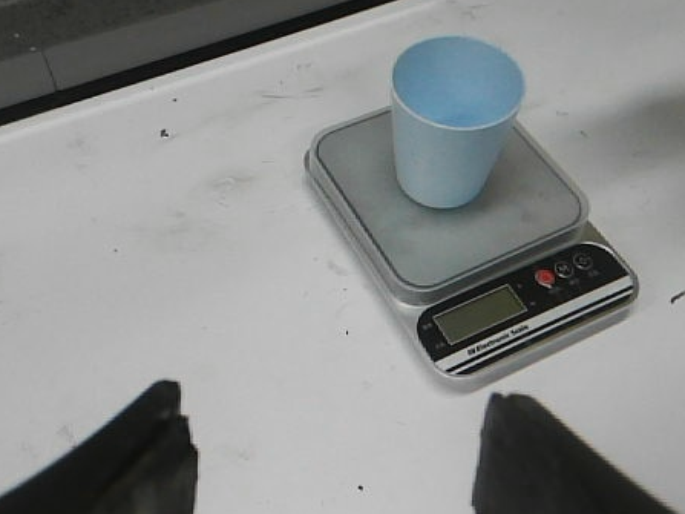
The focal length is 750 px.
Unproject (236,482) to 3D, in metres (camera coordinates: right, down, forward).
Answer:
(-0.057, 0.121, 0.404)

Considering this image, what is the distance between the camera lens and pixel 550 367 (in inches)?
17.57

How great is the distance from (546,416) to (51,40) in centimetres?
51.0

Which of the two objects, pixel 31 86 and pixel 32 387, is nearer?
pixel 32 387

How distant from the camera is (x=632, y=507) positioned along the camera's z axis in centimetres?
8.3

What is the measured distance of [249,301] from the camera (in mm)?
471

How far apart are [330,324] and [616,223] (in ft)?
0.69

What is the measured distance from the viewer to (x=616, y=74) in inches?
23.76

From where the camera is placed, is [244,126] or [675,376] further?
[244,126]

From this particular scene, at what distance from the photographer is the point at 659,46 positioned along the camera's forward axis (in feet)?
2.05

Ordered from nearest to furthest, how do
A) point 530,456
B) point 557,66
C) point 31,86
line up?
point 530,456
point 31,86
point 557,66

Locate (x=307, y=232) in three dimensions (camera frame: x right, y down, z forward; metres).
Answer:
(-0.024, -0.016, 0.505)

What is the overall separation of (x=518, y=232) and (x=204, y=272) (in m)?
0.20

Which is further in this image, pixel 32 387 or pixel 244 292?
pixel 244 292

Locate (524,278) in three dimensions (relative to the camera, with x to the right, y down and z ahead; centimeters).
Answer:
(11.1, 1.3, 45.7)

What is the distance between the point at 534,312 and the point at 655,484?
11.2cm

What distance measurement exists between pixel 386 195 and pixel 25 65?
0.28 meters

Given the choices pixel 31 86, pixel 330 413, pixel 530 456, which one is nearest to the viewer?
pixel 530 456

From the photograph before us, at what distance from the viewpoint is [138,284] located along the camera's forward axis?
47.8cm

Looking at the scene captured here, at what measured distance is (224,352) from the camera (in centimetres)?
45.0

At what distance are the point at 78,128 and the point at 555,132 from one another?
13.92 inches

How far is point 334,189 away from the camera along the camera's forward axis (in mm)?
481

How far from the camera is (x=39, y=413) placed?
426 mm
